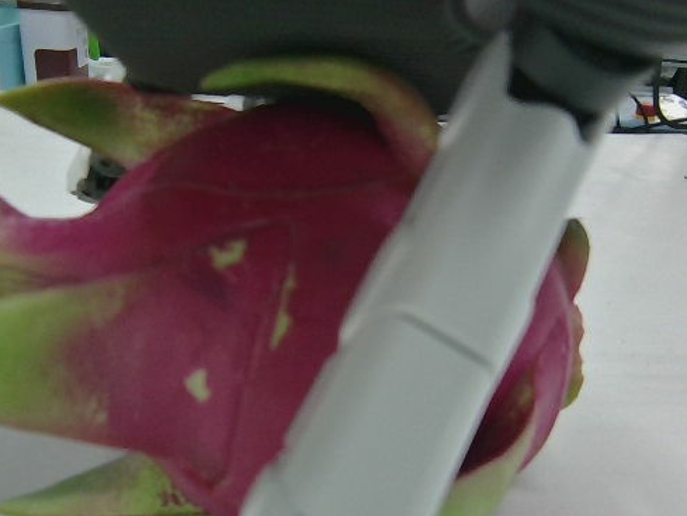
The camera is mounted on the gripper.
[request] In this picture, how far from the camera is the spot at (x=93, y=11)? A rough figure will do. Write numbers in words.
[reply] three inches
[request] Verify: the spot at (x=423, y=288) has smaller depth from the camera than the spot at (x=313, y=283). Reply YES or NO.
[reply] YES
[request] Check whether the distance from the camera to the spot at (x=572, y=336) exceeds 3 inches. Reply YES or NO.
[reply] YES
